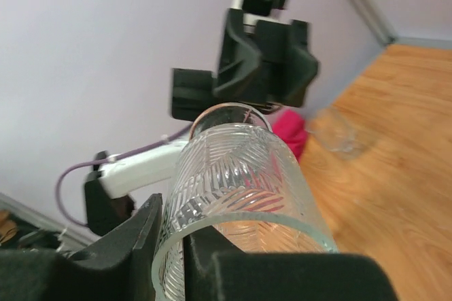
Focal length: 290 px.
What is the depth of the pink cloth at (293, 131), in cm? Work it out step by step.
True span ≈ 10.9 cm
Edge pixels: (280, 116), (305, 145)
Apparent span = sqrt((305 - 280)^2 + (145 - 116)^2) = 38 px
Depth = focal length * true span / apparent span = 290 * 10.9 / 38 = 83.2 cm
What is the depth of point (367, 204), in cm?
54.5
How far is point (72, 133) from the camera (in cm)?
79.5
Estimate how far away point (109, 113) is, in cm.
78.3
